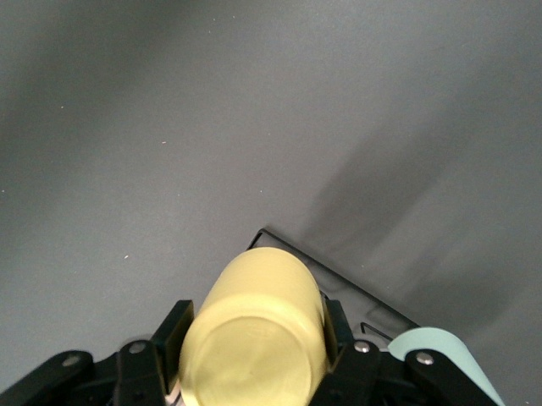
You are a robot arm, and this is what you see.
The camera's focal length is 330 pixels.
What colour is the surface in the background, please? The surface in the background is grey.
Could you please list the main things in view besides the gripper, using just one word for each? cup, rack, surface
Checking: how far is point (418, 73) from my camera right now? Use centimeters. 31.6 centimetres.
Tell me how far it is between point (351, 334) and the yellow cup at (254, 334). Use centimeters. 3.7 centimetres.
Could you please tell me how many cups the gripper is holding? The gripper is holding one cup.
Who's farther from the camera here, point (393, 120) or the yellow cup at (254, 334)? Point (393, 120).
